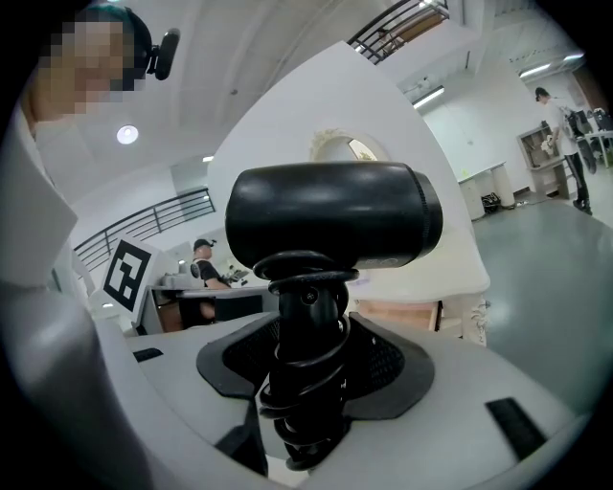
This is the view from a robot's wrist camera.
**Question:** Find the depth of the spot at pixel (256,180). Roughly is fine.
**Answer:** Close to 91 mm.

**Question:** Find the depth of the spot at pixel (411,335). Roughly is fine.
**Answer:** Close to 62 mm.

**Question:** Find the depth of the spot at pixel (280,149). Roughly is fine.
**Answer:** Close to 1077 mm.

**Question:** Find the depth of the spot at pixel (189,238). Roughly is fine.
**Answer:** Close to 2912 mm.

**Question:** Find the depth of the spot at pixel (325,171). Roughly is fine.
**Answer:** Close to 90 mm.

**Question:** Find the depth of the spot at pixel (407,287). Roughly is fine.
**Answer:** Close to 412 mm.

